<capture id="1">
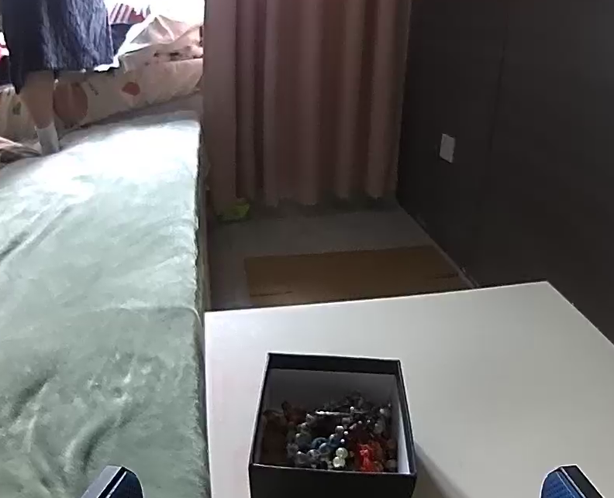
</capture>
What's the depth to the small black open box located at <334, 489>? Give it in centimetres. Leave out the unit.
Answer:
26.1
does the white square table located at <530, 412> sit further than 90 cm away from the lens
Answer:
no
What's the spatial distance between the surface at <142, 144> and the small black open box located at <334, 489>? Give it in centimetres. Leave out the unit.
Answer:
123.7
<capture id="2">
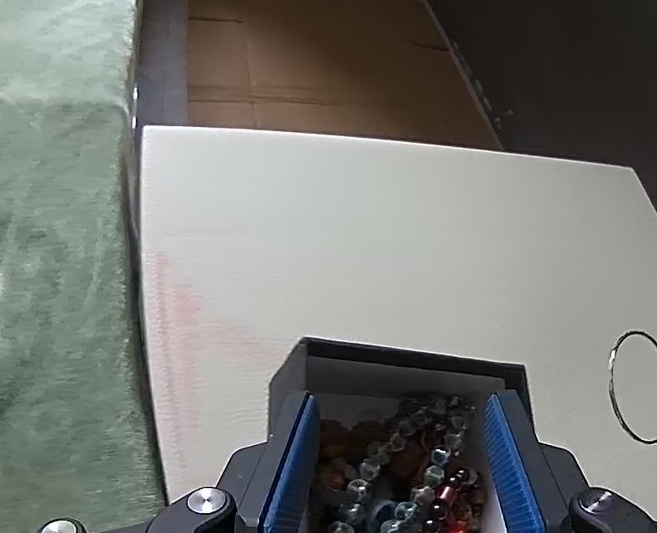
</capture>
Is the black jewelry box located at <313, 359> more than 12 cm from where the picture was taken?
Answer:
yes
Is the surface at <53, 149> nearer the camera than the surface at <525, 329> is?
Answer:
yes
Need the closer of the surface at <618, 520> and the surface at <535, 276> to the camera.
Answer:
surface at <618, 520>
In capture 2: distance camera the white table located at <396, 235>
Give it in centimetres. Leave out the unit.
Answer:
30.5
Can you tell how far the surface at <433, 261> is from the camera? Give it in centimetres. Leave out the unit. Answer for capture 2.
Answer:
30.4
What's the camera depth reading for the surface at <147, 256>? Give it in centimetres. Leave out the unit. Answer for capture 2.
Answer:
24.6
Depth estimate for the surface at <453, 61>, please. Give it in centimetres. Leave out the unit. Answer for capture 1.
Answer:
147.2
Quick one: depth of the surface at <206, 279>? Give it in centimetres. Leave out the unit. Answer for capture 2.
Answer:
25.1
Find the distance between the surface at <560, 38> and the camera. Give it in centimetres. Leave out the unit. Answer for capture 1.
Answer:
94.0
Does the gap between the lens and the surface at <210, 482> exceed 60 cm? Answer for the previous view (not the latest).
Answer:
no
